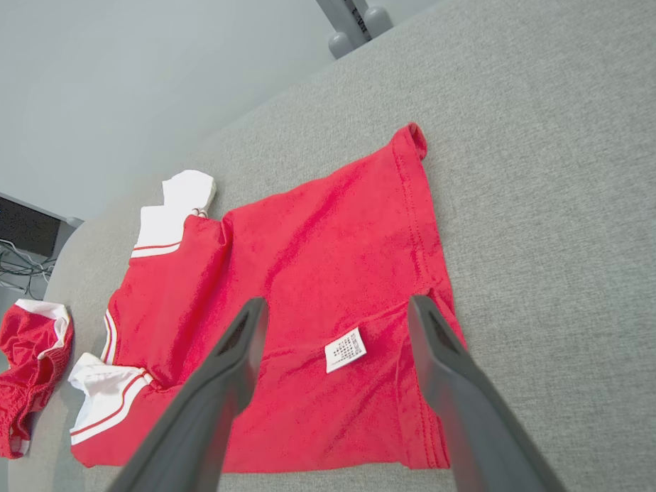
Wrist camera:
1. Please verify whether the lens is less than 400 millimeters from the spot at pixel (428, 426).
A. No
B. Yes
B. Yes
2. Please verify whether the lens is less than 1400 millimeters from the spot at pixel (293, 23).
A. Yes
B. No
A. Yes
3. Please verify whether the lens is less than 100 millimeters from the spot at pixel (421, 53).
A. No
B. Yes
A. No
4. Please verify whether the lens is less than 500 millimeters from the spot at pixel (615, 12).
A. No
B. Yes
B. Yes
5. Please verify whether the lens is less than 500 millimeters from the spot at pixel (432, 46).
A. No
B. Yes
B. Yes
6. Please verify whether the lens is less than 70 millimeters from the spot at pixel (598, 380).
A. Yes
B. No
B. No
